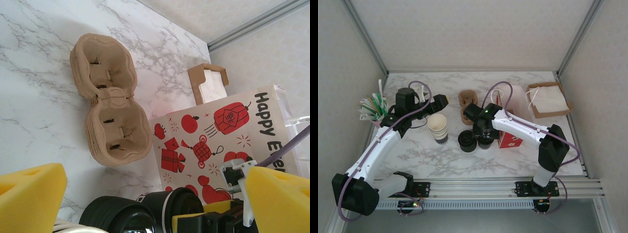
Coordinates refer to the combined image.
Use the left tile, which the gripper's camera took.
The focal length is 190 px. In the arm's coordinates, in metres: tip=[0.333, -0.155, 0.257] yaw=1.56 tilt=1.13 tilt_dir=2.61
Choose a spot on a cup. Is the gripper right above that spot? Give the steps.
Cup: pixel (167, 206)
Where the gripper would land: (26, 183)
Offset right in the image ~ 0.168 m
Offset up in the image ~ -0.027 m
Image right, in the arm's axes = (cos(yaw), sin(yaw)) = (cos(1.56), sin(1.56)) = (0.011, 1.000)
Image up, in the arm's axes = (-sin(yaw), cos(yaw)) = (-1.000, 0.011)
Move = offset right * image right + offset up * image up = 0.168 * (0.011, 1.000) + (-0.027) * (-1.000, 0.011) = (0.029, 0.168) m
Goal = tip + move = (0.333, -0.155) + (0.029, 0.168) = (0.362, 0.013) m
Length of the move = sqrt(0.029**2 + 0.168**2) = 0.170 m
Lined up (within 0.02 m)? 0.170 >= 0.02, so no
